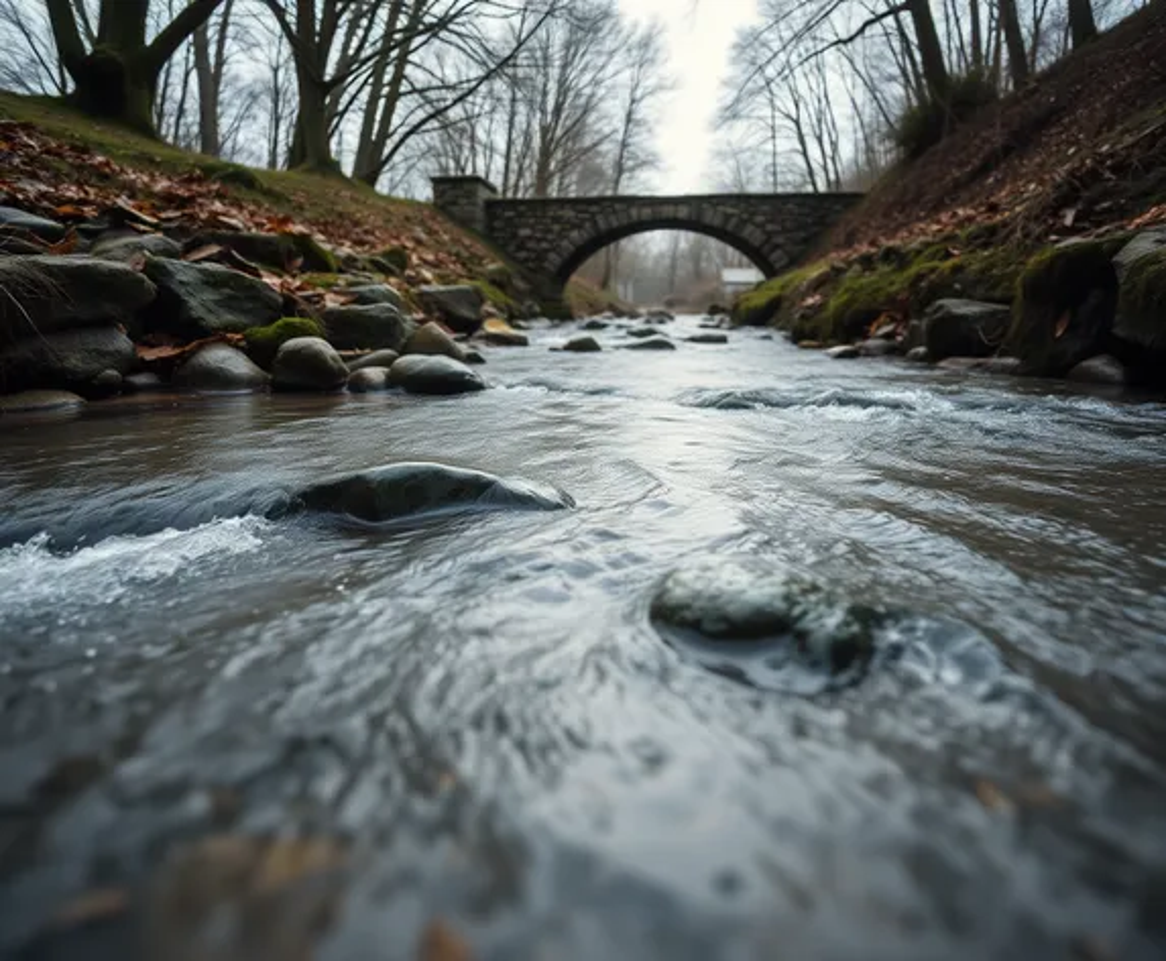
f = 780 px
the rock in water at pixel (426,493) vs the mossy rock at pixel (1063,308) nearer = The rock in water.
